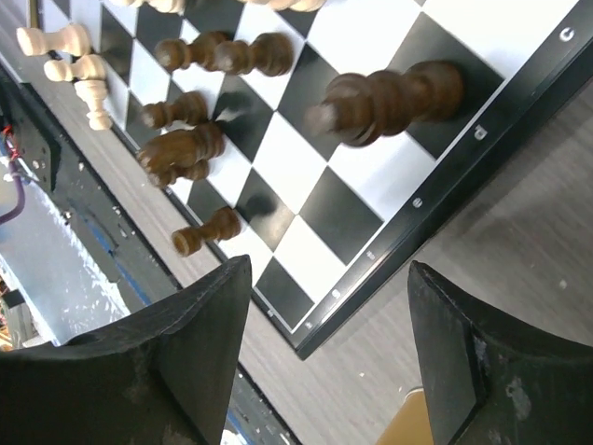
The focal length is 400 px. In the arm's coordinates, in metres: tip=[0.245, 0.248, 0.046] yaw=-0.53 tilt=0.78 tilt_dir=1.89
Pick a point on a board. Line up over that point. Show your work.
Board: pixel (342, 206)
Going straight down, the gripper lands at: (363, 244)
Offset right in the picture ≈ -0.010 m
Offset up in the picture ≈ 0.015 m
Picture right, in the arm's axes = (cos(yaw), sin(yaw)) = (cos(-0.53), sin(-0.53)) = (0.863, -0.506)
Picture up, in the arm's axes = (-sin(yaw), cos(yaw)) = (0.506, 0.863)
Move = offset right * picture right + offset up * picture up = -0.010 * (0.863, -0.506) + 0.015 * (0.506, 0.863) = (-0.001, 0.018) m
Goal = tip + move = (0.245, 0.248) + (-0.001, 0.018) = (0.244, 0.266) m
Distance to move = sqrt((-0.001)^2 + 0.018^2) = 0.018 m
Lined up before moving (within 0.02 m)? 0.018 < 0.02, so yes
